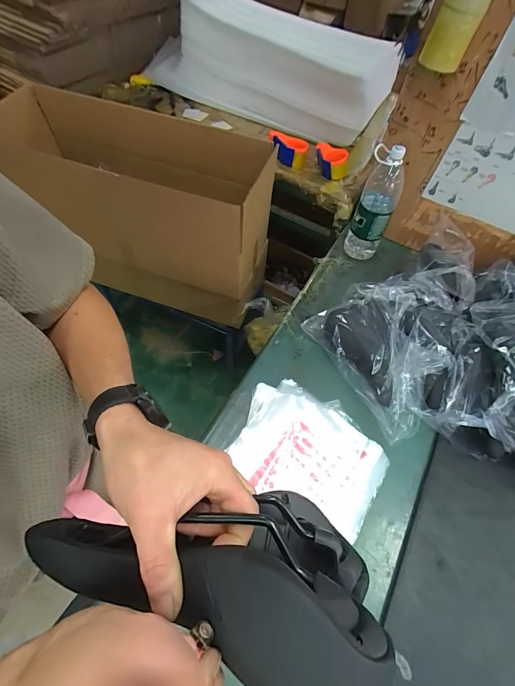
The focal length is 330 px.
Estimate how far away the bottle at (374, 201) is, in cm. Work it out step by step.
Endpoints: (397, 144), (358, 260)
True span ≈ 35.1 cm
Span in the image = sqrt((397 - 358)^2 + (260 - 144)^2) = 122 px
Depth = focal length * true span / span in the image = 330 * 35.1 / 122 = 94.9 cm
